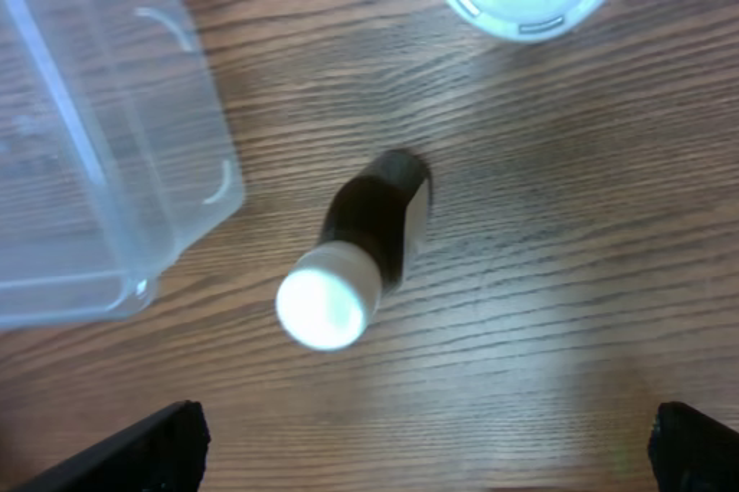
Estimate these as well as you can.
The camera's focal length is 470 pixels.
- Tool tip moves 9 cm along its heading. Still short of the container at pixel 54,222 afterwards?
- yes
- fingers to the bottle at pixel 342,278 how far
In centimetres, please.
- 5.9 cm
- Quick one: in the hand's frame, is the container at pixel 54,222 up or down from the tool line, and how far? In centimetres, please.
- down 3.0 cm
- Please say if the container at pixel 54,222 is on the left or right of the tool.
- left
